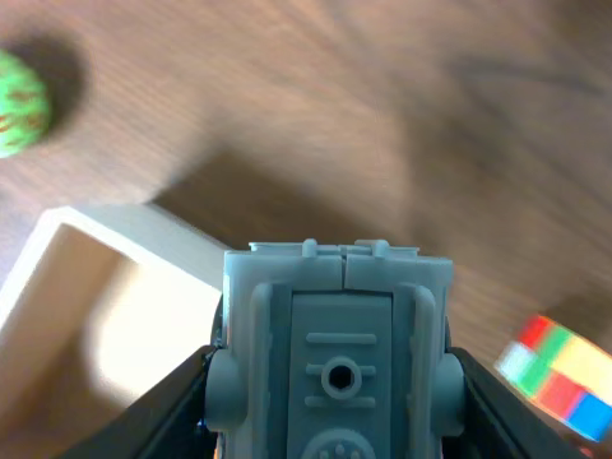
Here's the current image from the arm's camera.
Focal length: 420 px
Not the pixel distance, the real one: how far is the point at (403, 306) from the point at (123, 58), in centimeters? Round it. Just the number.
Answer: 28
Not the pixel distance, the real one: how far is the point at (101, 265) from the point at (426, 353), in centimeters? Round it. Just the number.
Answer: 26
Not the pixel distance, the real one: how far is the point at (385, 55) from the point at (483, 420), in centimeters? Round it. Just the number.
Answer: 26
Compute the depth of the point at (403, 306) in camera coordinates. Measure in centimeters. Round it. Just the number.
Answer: 8
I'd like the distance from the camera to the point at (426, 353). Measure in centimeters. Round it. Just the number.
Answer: 7
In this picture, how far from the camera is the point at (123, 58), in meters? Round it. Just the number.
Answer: 0.28
